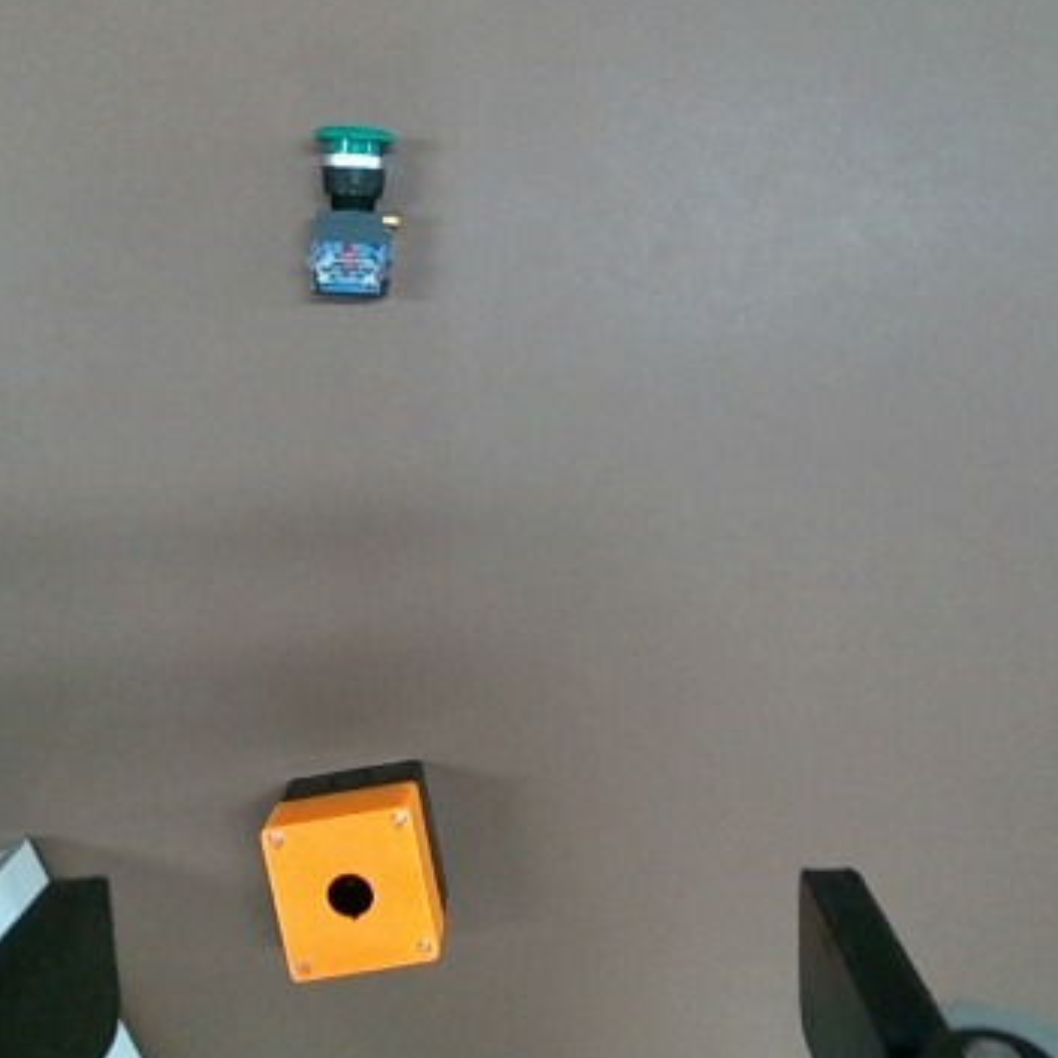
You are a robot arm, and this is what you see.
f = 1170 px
Q1. open gripper how much for the cabinet?
(a) 7.9 centimetres
(b) 34.4 centimetres
(c) 3.8 centimetres
(d) 16.5 centimetres
A1. a

Q2. The cabinet is how far from the camera?
(a) 107.6 centimetres
(b) 54.7 centimetres
(c) 76.7 centimetres
(d) 39.0 centimetres
A2. b

Q3. For the log: distance between the cabinet at (357, 872) and the table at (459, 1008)?
(a) 7.5 centimetres
(b) 13.2 centimetres
(c) 23.2 centimetres
A3. b

